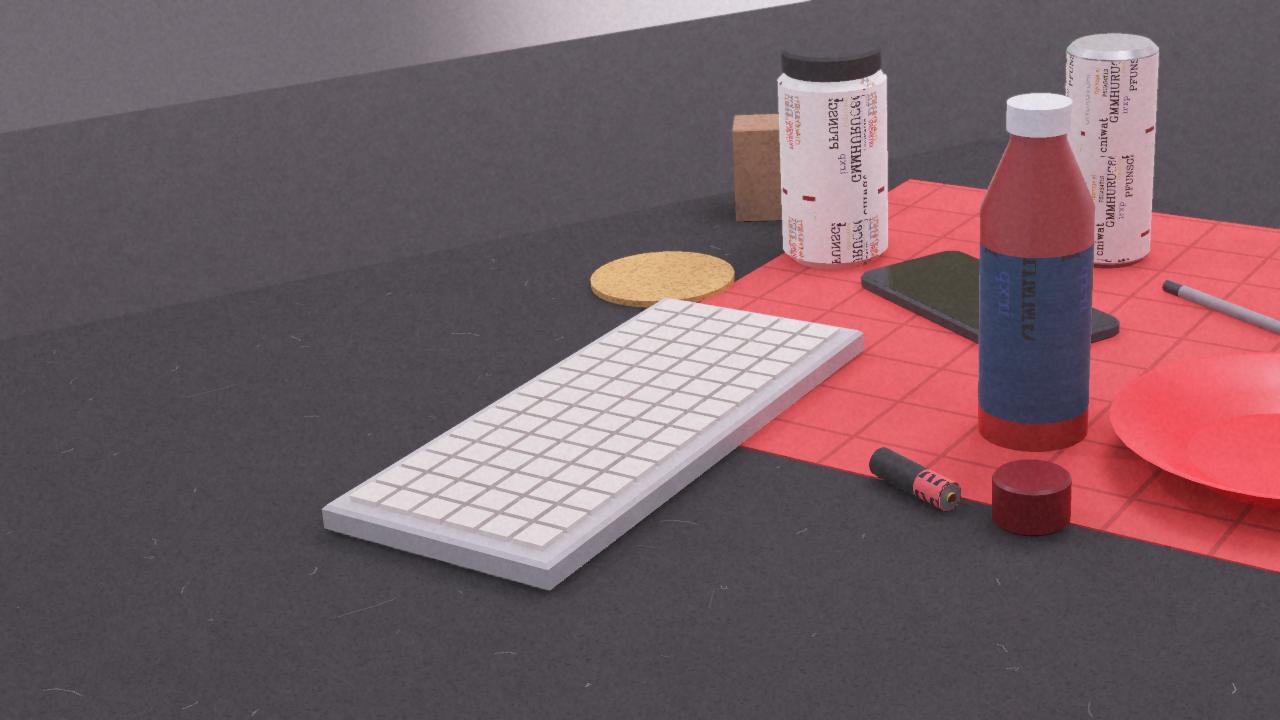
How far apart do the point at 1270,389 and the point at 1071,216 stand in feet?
0.51

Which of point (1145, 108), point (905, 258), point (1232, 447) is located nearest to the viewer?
point (1232, 447)

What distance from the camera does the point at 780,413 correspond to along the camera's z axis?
979mm

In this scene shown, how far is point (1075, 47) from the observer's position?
3.674ft

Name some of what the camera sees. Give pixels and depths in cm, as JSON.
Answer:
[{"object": "keyboard", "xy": [593, 441], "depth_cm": 92.6}, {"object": "cylinder", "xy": [1031, 497], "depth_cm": 83.7}]

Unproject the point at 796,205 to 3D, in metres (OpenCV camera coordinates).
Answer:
(0.097, -0.095, 1.171)

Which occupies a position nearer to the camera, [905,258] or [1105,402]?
[1105,402]

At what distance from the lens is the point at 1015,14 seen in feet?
19.02

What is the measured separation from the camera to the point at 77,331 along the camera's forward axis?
1.16 meters

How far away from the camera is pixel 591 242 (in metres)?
1.26

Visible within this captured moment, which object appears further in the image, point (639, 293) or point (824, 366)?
point (639, 293)

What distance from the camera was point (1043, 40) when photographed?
5.47 m

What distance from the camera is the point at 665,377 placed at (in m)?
0.99

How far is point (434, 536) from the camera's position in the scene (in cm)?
85.2

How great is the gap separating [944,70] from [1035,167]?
4.44m

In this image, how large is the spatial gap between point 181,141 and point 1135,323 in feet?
13.92

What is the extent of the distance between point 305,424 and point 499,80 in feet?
14.72

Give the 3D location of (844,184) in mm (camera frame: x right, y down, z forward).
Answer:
(124, -107, 1154)
